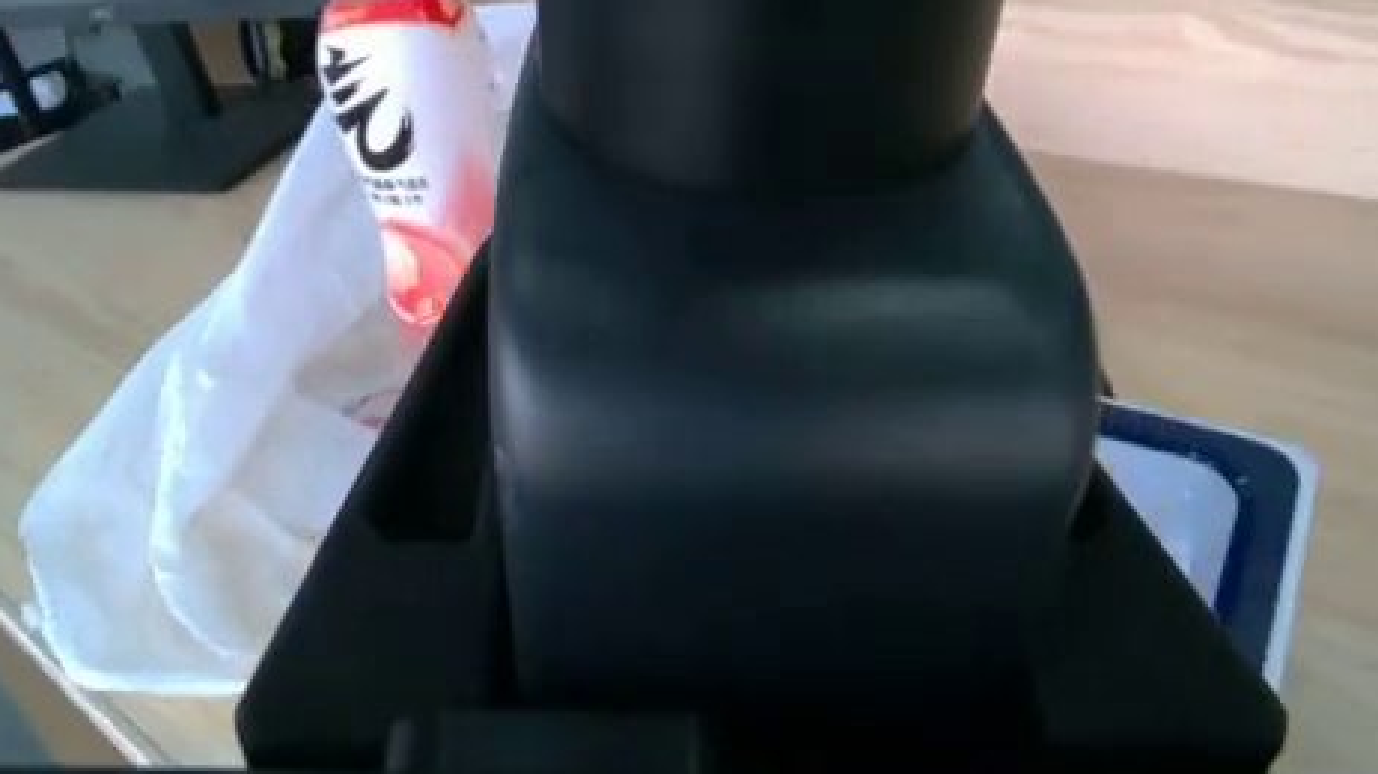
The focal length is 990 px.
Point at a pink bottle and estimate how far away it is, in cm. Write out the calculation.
Position in the image: (403, 37)
Endpoints: (341, 127), (489, 81)
Size in the image = sqrt((489 - 341)^2 + (127 - 81)^2) = 155 px
Actual size ≈ 6.0 cm
Depth = focal length * actual size / size in the image = 990 * 6.0 / 155 = 38.3 cm
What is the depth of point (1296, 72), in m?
0.475
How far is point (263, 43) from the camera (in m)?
0.860
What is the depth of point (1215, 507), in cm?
24.7
